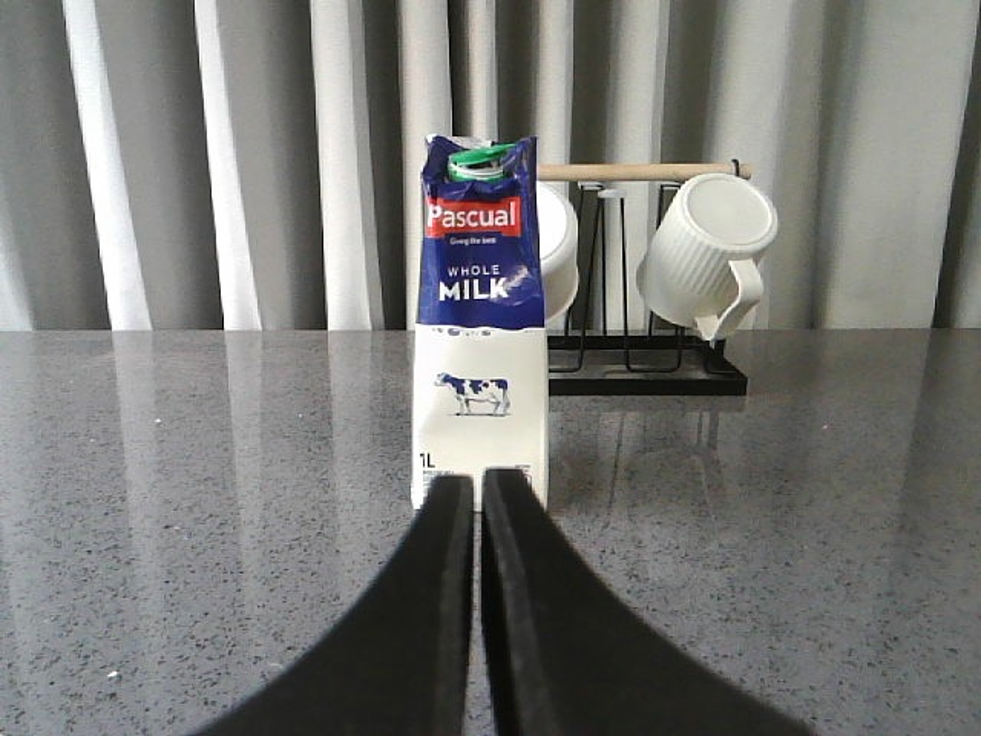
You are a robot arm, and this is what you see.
Before I do anything, I need to know how wide the cup at 699,282 is. Answer in m.
Answer: 0.083 m
Check the length of the cup at 699,282. Answer in m.
Answer: 0.117 m
distance camera the cup at 699,282
Answer in m.
Answer: 0.554 m
